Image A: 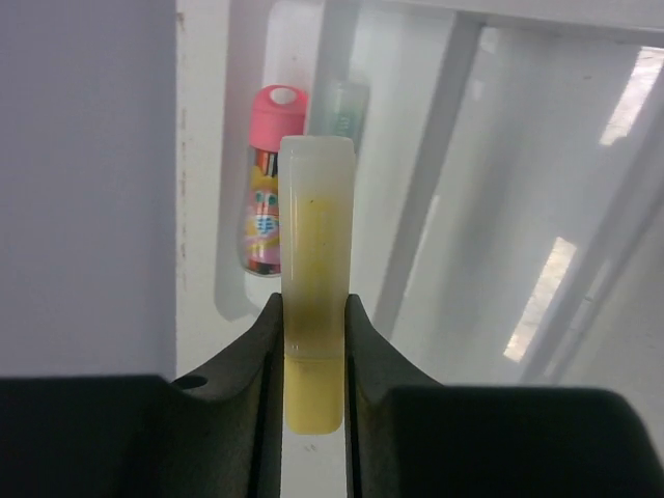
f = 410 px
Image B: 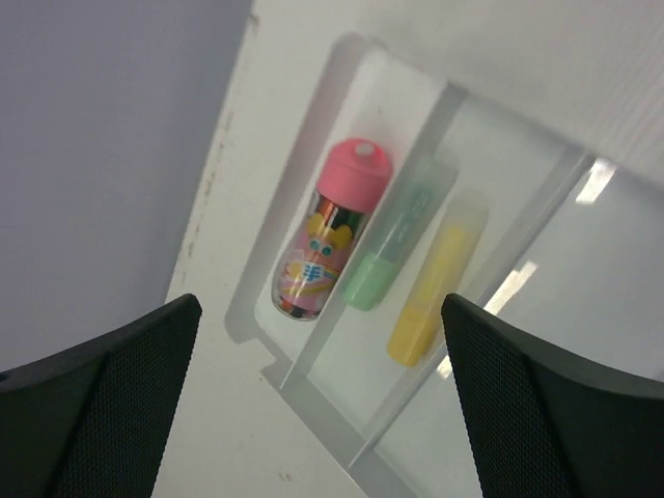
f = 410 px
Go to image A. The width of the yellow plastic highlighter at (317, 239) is 2.3 cm.
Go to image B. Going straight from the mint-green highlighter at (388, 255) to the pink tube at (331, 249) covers 3.8 cm.
